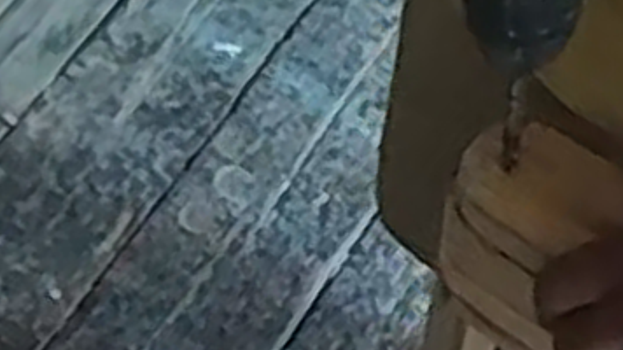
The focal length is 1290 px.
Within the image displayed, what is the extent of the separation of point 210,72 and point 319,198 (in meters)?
0.20

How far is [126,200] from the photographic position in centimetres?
134.9

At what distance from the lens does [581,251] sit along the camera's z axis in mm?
478

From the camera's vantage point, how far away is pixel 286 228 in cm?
133.2

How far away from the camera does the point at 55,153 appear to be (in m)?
1.38

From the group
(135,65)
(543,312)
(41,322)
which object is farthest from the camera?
(135,65)

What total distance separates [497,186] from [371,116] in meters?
0.89

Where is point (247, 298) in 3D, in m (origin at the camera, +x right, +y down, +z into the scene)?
(-0.064, 0.124, 1.292)

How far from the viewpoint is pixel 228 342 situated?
1270 millimetres

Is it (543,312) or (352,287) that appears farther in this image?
(352,287)

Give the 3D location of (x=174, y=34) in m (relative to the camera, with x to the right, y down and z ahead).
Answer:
(-0.155, -0.159, 1.454)

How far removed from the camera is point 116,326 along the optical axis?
1.27 m

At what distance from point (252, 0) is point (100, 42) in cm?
18.2

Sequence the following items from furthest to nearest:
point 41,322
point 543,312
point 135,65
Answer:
point 135,65 → point 41,322 → point 543,312

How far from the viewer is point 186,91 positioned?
1421 mm

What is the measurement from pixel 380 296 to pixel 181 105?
312mm

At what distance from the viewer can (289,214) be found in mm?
1339

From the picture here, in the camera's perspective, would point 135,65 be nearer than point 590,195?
No

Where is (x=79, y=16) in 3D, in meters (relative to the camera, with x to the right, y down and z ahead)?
(-0.264, -0.180, 1.466)

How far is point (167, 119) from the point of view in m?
1.40

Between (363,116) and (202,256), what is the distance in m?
0.24

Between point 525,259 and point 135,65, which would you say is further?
point 135,65

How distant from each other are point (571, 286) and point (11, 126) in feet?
3.33
